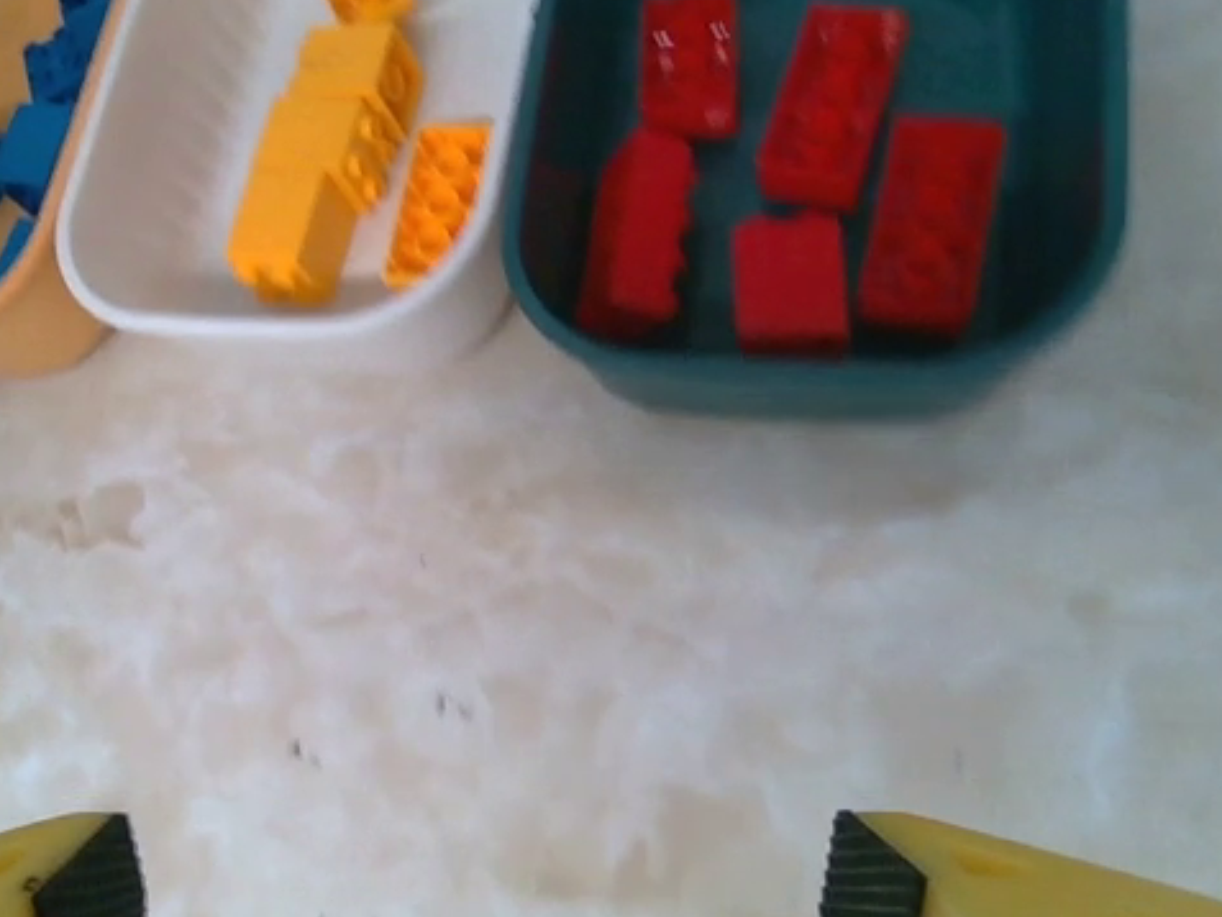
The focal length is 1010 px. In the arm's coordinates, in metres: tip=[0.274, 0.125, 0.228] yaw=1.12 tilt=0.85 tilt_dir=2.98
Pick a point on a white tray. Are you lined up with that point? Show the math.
White tray: pixel (172, 113)
Going straight down, the gripper lands at: (712, 854)
Offset right in the image ≈ -0.183 m
Offset up in the image ≈ 0.275 m
Image right, in the arm's axes = (cos(yaw), sin(yaw)) = (cos(1.12), sin(1.12)) = (0.436, 0.900)
Image up, in the arm's axes = (-sin(yaw), cos(yaw)) = (-0.900, 0.436)
Move = offset right × image right + offset up × image up = -0.183 × (0.436, 0.900) + 0.275 × (-0.900, 0.436) = (-0.327, -0.045) m
Target = tip + move = (0.274, 0.125) + (-0.327, -0.045) = (-0.053, 0.080) m
Length of the move = √((-0.327)² + (-0.045)²) = 0.330 m
Lined up (within 0.02 m)? 0.330 ≥ 0.02, so no
